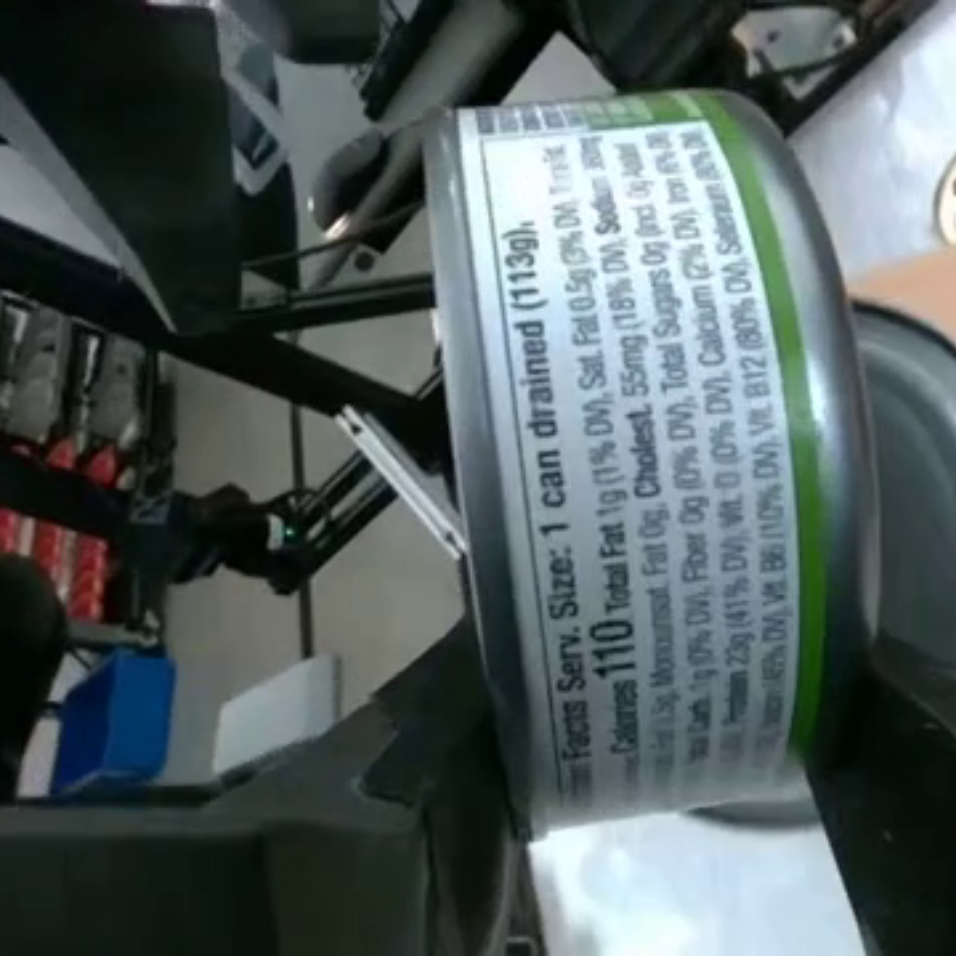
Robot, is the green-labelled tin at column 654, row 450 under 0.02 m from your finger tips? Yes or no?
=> No
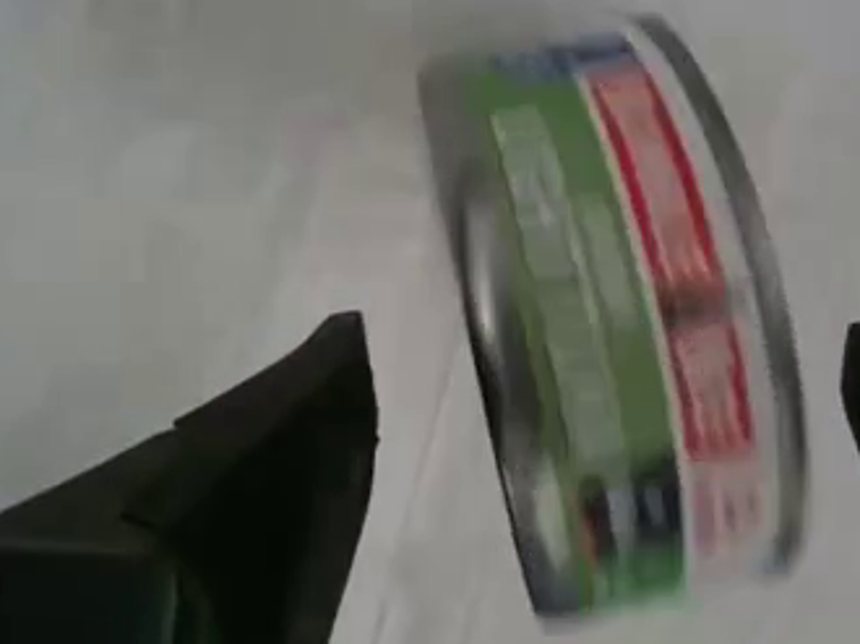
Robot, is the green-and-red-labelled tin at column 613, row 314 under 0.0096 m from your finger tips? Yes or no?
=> No
